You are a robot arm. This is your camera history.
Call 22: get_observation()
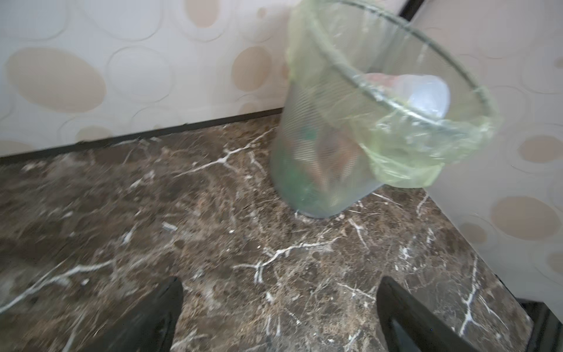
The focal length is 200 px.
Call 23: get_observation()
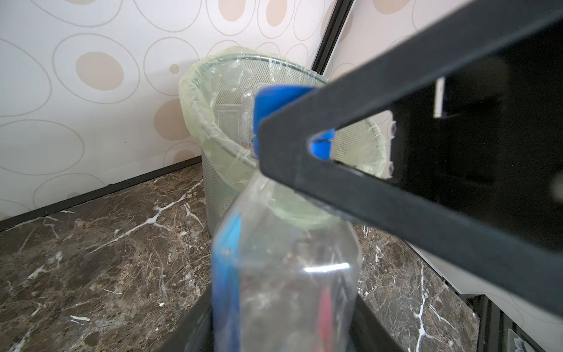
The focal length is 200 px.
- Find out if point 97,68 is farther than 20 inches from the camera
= No
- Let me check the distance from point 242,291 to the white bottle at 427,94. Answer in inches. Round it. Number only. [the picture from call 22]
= 13
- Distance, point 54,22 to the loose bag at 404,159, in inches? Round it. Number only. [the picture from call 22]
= 19
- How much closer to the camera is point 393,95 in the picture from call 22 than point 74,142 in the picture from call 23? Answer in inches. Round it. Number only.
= 7
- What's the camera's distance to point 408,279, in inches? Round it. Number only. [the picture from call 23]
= 19
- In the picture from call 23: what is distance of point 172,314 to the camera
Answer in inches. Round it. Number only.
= 12
